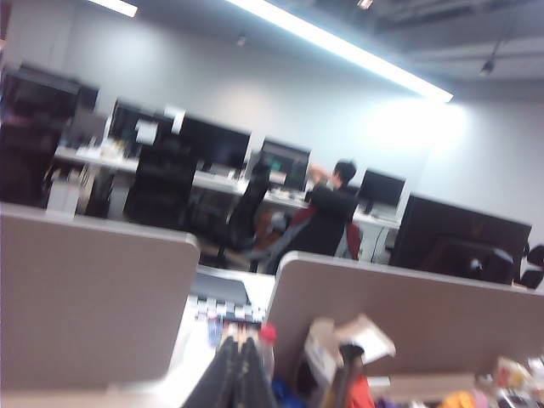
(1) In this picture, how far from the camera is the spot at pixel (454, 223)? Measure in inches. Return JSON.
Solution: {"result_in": 61.0}
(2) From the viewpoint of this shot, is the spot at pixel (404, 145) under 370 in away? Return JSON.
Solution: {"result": true}
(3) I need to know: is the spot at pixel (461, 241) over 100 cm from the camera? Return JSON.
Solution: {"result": true}
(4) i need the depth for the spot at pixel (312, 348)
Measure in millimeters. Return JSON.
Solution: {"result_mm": 879}
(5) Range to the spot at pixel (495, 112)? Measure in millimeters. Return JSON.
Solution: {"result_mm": 4869}
